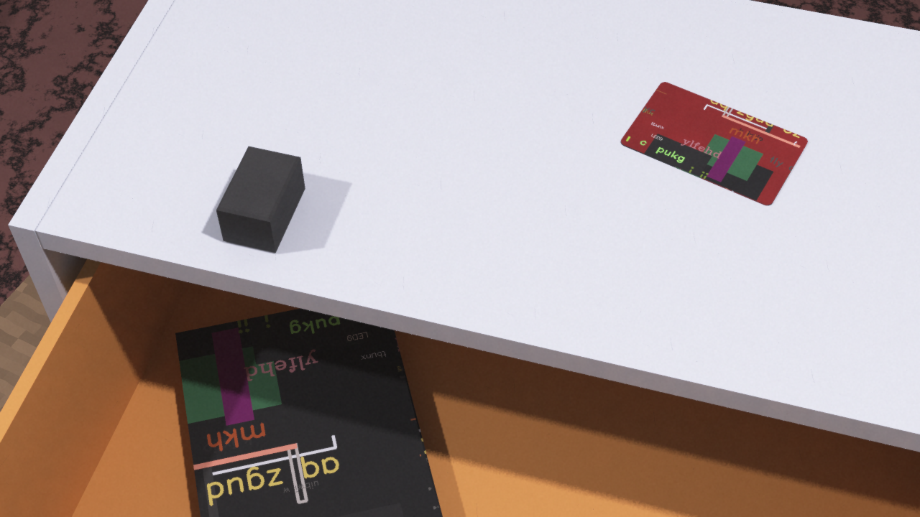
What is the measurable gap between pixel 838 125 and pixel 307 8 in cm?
30.6

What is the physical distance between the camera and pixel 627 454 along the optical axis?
76.4cm

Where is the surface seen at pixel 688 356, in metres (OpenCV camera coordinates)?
(0.107, 0.046, 0.617)

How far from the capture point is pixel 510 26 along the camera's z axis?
2.473 ft

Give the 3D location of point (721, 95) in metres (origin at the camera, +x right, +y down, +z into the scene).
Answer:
(0.143, -0.089, 0.720)

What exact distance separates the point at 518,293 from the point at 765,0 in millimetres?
2052

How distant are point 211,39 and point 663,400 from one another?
0.338 meters

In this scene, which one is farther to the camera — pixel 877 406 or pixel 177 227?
pixel 177 227

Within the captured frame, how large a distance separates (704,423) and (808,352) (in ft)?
0.552

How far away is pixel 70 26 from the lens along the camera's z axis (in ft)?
8.207

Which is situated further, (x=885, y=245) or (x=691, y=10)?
(x=691, y=10)

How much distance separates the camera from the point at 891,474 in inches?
29.79

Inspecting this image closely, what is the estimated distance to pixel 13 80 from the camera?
7.926 ft

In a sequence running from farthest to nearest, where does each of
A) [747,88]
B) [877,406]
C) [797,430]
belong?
1. [797,430]
2. [747,88]
3. [877,406]

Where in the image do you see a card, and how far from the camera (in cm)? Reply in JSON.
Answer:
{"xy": [715, 143], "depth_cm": 69.8}

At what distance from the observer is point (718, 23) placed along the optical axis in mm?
755

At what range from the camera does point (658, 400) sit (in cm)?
78.7

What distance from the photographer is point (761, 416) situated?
0.780m
